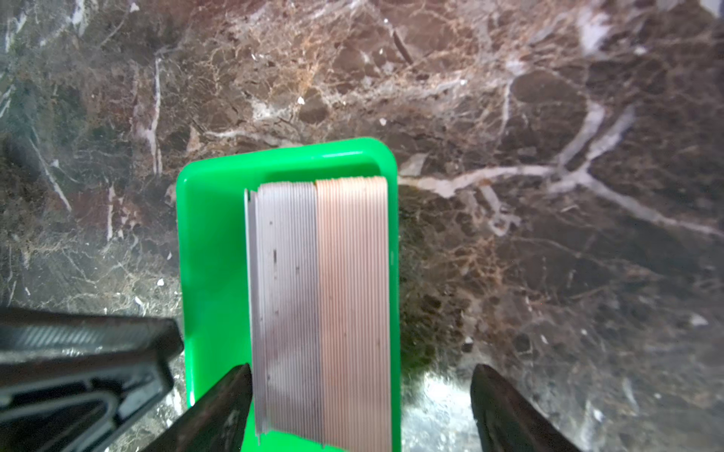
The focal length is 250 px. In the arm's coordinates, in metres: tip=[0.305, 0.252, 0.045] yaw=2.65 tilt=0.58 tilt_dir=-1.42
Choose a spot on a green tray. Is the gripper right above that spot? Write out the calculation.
Green tray: at (212, 182)
Going straight down, the gripper lands at: (356, 379)
Gap right in the image ≈ -0.063 m
Gap up in the image ≈ 0.072 m
Image right, in the arm's axes = (cos(yaw), sin(yaw)) = (cos(2.65), sin(2.65)) = (-0.882, 0.472)
Image up, in the arm's axes = (-sin(yaw), cos(yaw)) = (-0.472, -0.882)
Move = gap right * image right + gap up * image up = -0.063 * (-0.882, 0.472) + 0.072 * (-0.472, -0.882) = (0.022, -0.093) m
New position = tip + move = (0.305, 0.252) + (0.022, -0.093) = (0.327, 0.159) m
Distance to move = sqrt(0.022^2 + (-0.093)^2) = 0.096 m
Lined up (within 0.02 m)? 0.096 >= 0.02, so no
